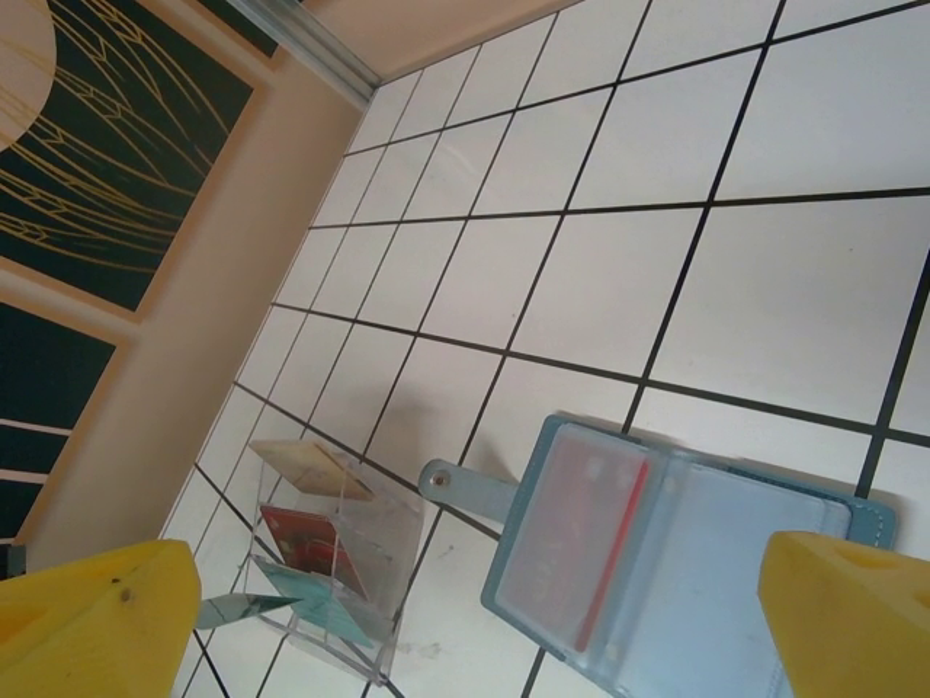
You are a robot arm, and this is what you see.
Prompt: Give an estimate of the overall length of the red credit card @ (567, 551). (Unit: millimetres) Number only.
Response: 92

